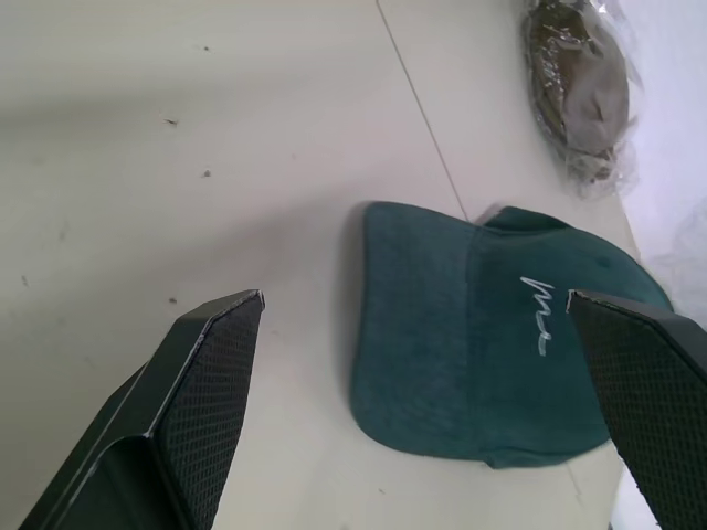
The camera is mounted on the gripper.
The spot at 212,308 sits 8.2 cm from the camera.
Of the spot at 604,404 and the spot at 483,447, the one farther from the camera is the spot at 483,447.
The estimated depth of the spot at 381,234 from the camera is 26.0 cm.
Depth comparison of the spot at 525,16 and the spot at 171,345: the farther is the spot at 525,16.
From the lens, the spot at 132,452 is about 5.6 cm away.
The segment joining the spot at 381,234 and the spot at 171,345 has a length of 19.8 cm.
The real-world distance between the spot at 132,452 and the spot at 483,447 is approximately 23.7 cm.
